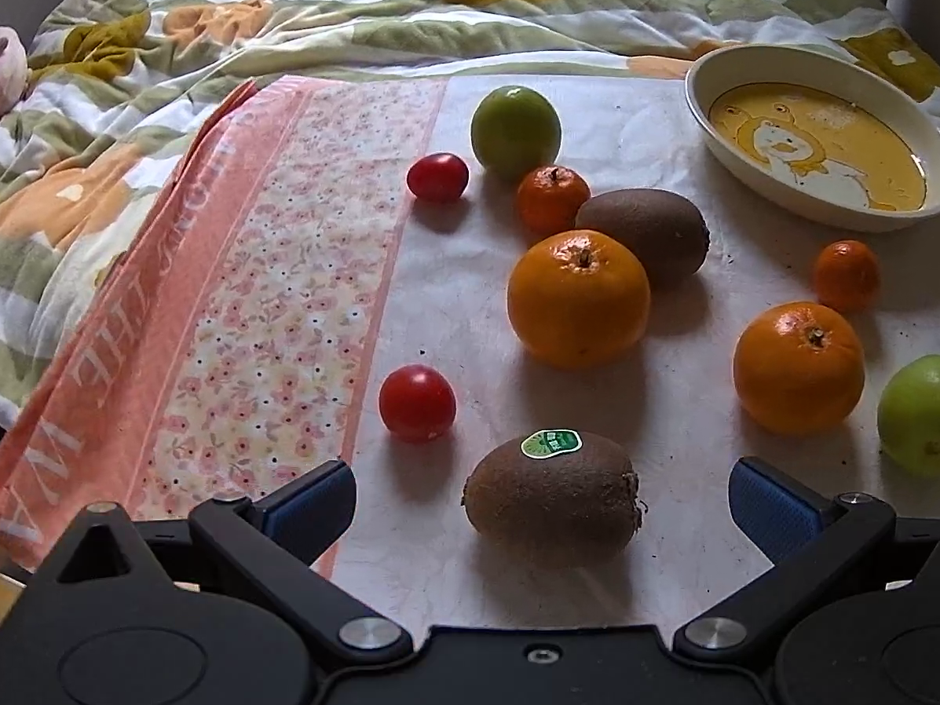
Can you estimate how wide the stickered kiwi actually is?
2.4 in.
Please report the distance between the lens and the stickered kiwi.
7.4 in.
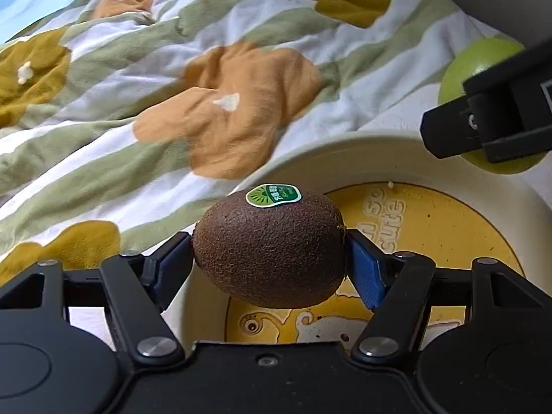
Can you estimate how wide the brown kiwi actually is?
2.2 in.
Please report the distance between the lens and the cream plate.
5.9 in.
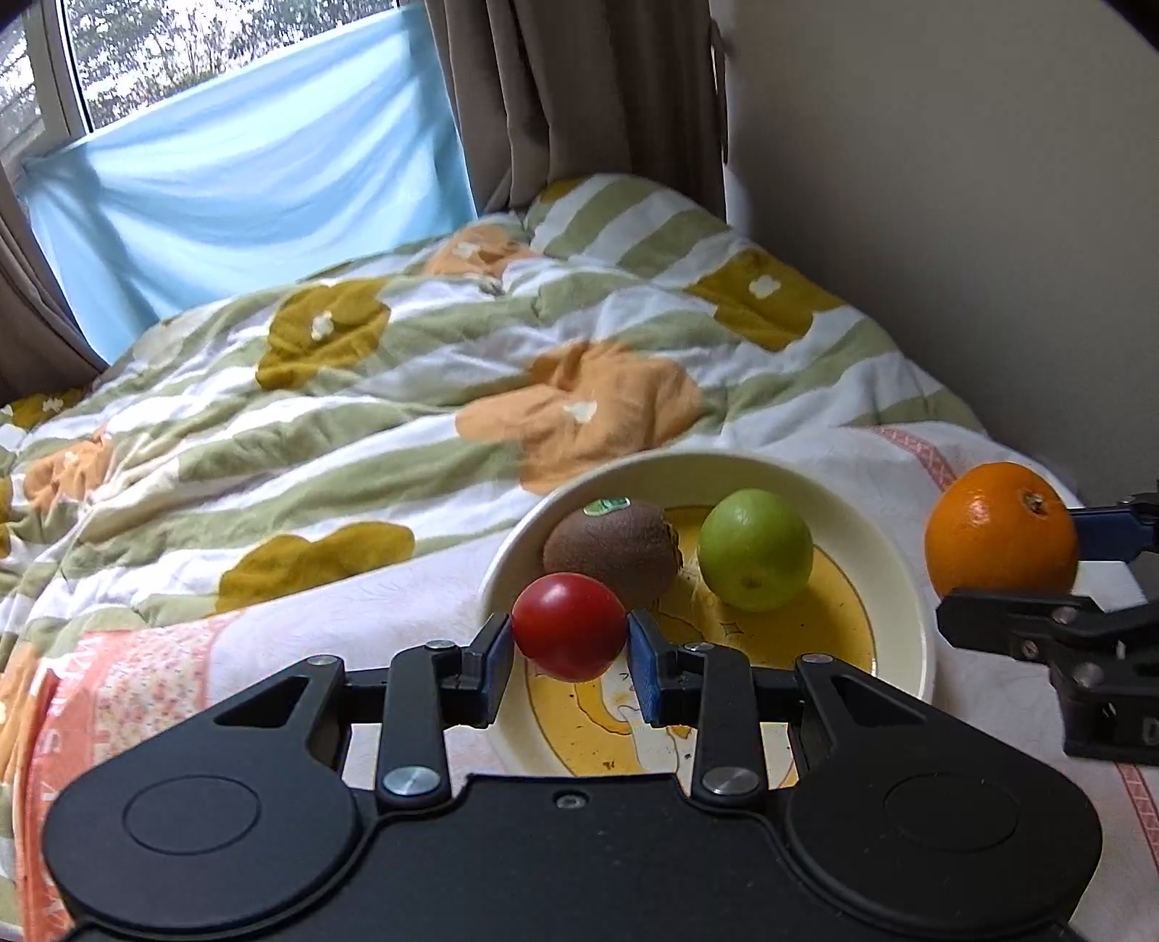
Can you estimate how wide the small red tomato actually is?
1.2 in.
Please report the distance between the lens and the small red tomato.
5.4 in.
